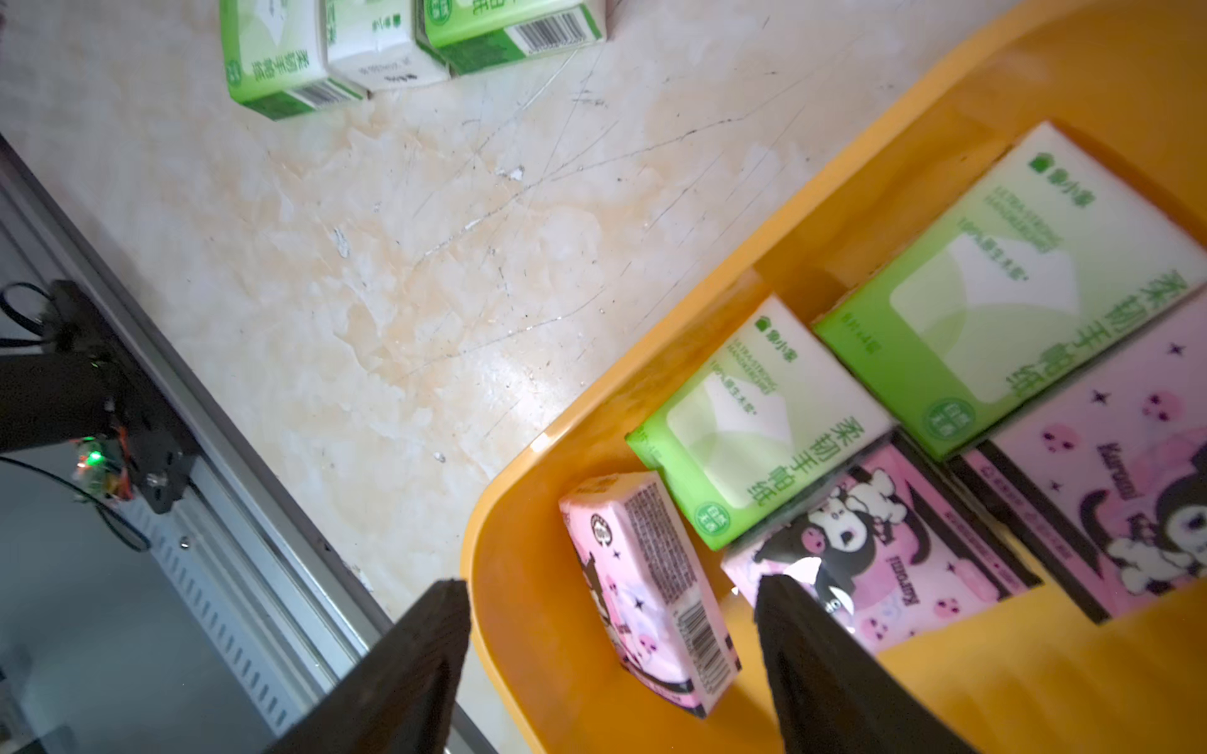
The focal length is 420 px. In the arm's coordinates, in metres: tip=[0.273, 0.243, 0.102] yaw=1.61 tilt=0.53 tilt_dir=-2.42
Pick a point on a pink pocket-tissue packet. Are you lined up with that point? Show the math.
Pink pocket-tissue packet: at (645, 589)
Going straight down, the gripper lands at: (657, 524)
Error right in the image ≈ -0.003 m
Error up in the image ≈ -0.020 m
Image right, in the arm's axes = (cos(yaw), sin(yaw)) = (cos(1.61), sin(1.61)) = (-0.039, 0.999)
Image up, in the arm's axes = (-sin(yaw), cos(yaw)) = (-0.999, -0.039)
Move = error right * image right + error up * image up = -0.003 * (-0.039, 0.999) + (-0.020) * (-0.999, -0.039) = (0.020, -0.002) m
New position = tip + move = (0.273, 0.243) + (0.020, -0.002) = (0.293, 0.241) m
Distance to move = sqrt(0.020^2 + (-0.002)^2) = 0.02010 m
Lined up (within 0.02 m)? 0.02010 >= 0.02, so no
